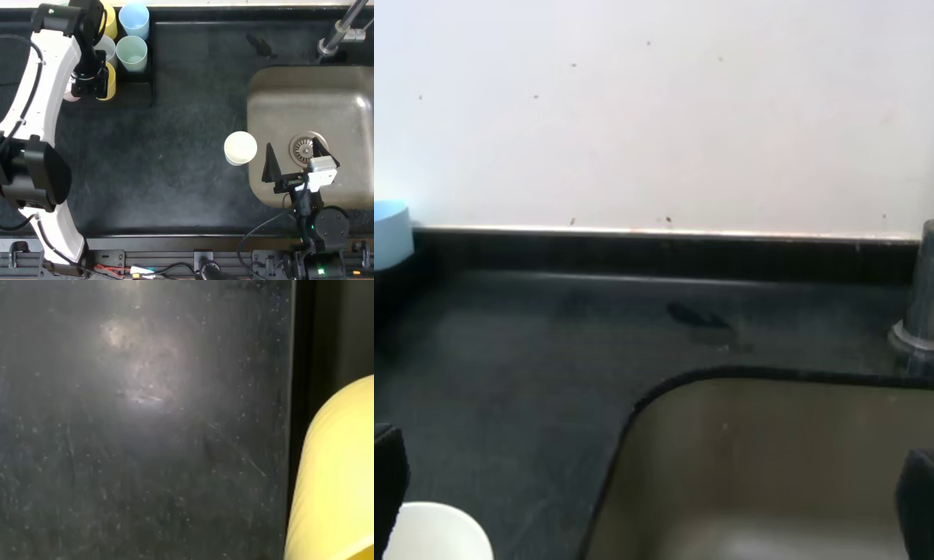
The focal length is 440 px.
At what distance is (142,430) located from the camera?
0.21 m

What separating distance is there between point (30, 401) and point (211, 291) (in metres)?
0.10

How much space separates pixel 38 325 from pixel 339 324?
128mm

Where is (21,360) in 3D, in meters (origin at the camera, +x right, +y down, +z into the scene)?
(-0.073, -0.026, 0.215)

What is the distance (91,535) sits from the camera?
0.24 m

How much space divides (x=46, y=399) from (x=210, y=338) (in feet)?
0.28

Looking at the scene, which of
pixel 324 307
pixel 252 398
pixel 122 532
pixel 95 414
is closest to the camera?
pixel 324 307

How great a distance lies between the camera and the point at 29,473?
0.24 m

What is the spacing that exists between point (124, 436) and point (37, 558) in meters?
0.10

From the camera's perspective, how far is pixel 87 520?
0.793 ft

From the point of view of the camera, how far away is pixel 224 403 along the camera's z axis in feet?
0.65

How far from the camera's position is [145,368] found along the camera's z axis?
200mm

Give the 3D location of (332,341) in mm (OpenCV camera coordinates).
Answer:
(58, -32, 171)

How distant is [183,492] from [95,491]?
0.152 ft

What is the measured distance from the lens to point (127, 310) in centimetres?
19.3

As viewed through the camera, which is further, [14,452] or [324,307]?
[14,452]

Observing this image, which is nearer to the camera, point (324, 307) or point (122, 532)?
point (324, 307)

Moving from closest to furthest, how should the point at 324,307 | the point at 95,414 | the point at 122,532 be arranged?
the point at 324,307
the point at 95,414
the point at 122,532

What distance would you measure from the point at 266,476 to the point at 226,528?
37 mm

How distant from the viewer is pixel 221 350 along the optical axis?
0.617ft

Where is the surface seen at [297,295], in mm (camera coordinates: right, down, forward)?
(42, -47, 166)

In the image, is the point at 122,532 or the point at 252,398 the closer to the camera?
the point at 252,398

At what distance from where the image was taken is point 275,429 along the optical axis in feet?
0.64
